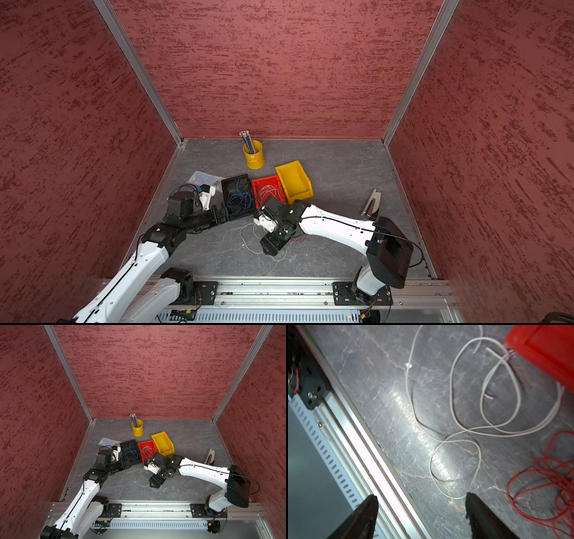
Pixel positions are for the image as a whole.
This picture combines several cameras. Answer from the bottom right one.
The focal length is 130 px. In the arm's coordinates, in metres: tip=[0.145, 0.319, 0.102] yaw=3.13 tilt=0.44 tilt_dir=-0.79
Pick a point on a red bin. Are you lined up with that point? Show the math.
Red bin: pixel (562, 360)
Going straight down, the gripper lands at: (440, 458)
Offset right in the picture: about 0.099 m
Offset up in the picture: about 0.101 m
Picture right, in the arm's axes = (cos(yaw), sin(yaw)) = (cos(3.13), sin(3.13)) = (-1.000, 0.012)
Picture up, in the arm's axes = (-sin(yaw), cos(yaw)) = (-0.012, -1.000)
Move = offset right * picture right + offset up * picture up = 0.099 * (-1.000, 0.012) + 0.101 * (-0.012, -1.000) = (-0.100, -0.100) m
Goal = tip + move = (0.145, 0.319) + (-0.100, -0.100) = (0.045, 0.219) m
Length of the move = sqrt((-0.100)^2 + (-0.100)^2) = 0.141 m
Lined up (within 0.02 m)? 0.141 >= 0.02, so no
